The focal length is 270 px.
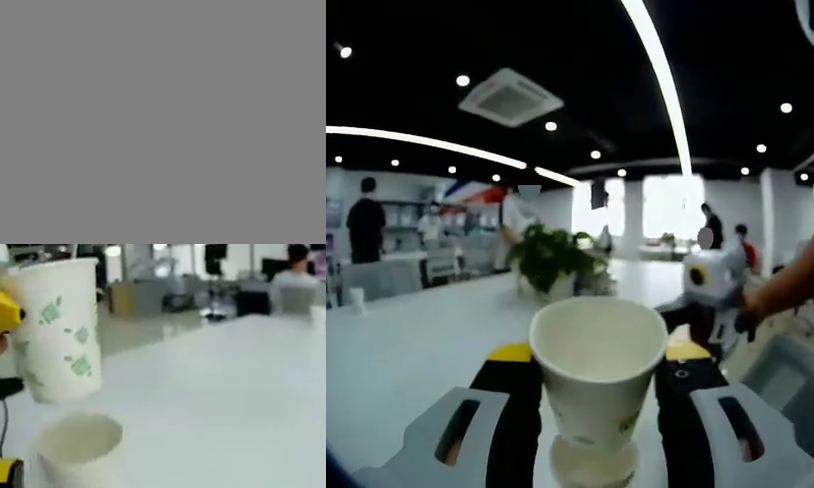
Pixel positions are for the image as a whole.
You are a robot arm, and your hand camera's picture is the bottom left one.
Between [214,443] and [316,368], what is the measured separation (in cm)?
37.0

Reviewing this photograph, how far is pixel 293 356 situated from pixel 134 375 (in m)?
0.414

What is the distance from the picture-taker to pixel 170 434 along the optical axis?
15.01 inches

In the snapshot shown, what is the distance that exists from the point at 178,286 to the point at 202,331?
5.162m

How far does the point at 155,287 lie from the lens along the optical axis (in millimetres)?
5617

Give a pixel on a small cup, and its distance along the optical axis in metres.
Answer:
[319, 314], 0.840 metres

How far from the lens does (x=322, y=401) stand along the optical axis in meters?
0.418

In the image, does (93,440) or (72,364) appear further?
(93,440)

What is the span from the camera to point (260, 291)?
167.92 inches

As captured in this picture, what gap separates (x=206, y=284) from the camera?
18.659 ft

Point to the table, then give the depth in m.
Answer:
[289, 407], 0.415 m

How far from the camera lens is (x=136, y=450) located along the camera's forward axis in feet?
1.146

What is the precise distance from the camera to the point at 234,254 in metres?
5.471

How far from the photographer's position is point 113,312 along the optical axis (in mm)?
5742

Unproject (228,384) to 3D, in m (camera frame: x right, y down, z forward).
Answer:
(0.130, 0.039, 0.526)

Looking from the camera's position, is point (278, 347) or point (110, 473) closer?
point (110, 473)

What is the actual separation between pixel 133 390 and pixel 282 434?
0.976 ft

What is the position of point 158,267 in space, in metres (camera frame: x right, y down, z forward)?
(-0.111, -2.211, 5.744)

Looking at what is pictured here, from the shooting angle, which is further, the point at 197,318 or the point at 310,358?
the point at 197,318
